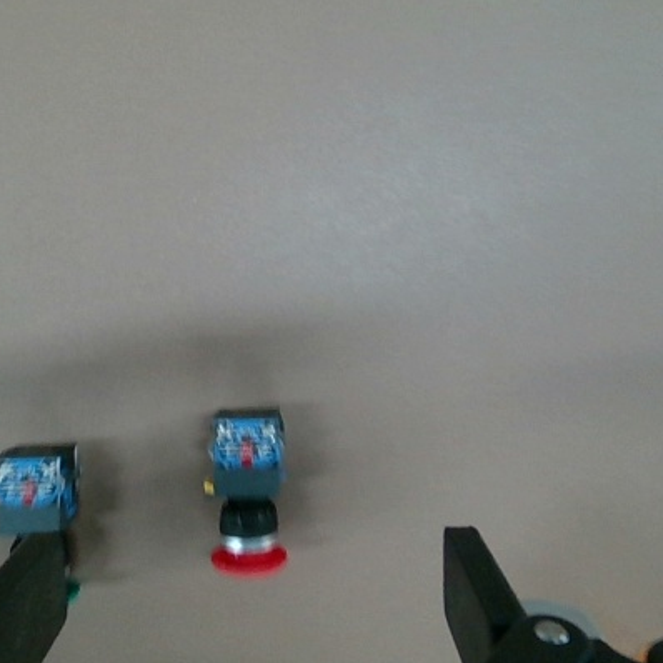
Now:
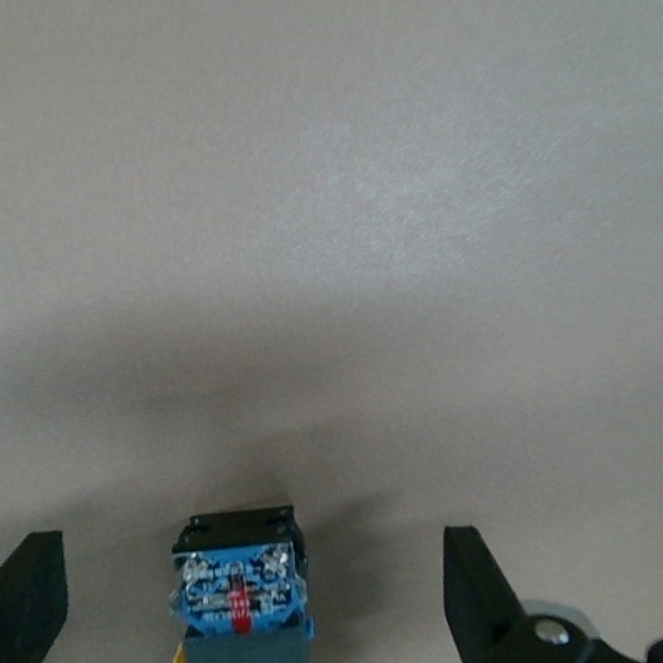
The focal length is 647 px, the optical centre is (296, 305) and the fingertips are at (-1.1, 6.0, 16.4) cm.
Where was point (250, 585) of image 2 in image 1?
[253, 441]
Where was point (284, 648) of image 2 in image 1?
[268, 479]
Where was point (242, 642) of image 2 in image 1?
[245, 474]
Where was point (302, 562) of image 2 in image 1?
[282, 436]
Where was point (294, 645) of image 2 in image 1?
[274, 478]
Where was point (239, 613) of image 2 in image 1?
[245, 457]
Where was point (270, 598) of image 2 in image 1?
[263, 450]
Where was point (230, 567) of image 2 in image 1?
[243, 431]
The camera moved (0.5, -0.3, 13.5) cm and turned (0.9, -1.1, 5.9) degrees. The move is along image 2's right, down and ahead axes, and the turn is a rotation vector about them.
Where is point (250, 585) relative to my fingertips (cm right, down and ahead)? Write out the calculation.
In image 1: (253, 441)
Lens distortion: small
Corrected for the turn = (253, 441) rotated by (-0.9, 1.1, -5.9) degrees = (280, 455)
Shift in y = 455 - 585 = -130 px
Pixels from centre = 455 - 305 = 150 px
Depth = (focal length × move down - pixels from centre × move ahead) / shift = (647 × (-0.3) - 150 × 13.5) / (-130) = (-194.1 - 2025) / (-130) = -2219.1 / (-130) = 17.1 cm
Right of the camera = (x - centre x) × depth / focal length = (250 - 296) × 17.1 / 647 = -1.2 cm
Down from the camera = (y - centre y) × depth / focal length = (585 - 305) × 17.1 / 647 = 7.4 cm
Offset = (right, down, depth) - fingertips = (-1.2, 7.4, 17.1) - (-1.1, 6.0, 16.4) = (-0.1, 1.4, 0.7) cm
Between the fingers? maybe
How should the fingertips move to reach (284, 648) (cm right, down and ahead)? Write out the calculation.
In image 1: (268, 479)
Lens distortion: small
Corrected for the turn = (268, 479) rotated by (-0.9, 1.1, -5.9) degrees = (299, 491)
Shift in y = 491 - 648 = -157 px
Pixels from centre = 491 - 305 = 186 px
Depth = (focal length × move down - pixels from centre × move ahead) / shift = (647 × (-0.3) - 186 × 13.5) / (-157) = (-194.1 - 2511) / (-157) = -2705.1 / (-157) = 17.2 cm
Right of the camera = (x - centre x) × depth / focal length = (284 - 296) × 17.2 / 647 = -0.3 cm
Down from the camera = (y - centre y) × depth / focal length = (648 - 305) × 17.2 / 647 = 9.1 cm
Offset = (right, down, depth) - fingertips = (-0.3, 9.1, 17.2) - (-1.1, 6.0, 16.4) = (0.8, 3.1, 0.8) cm
Between the fingers? no
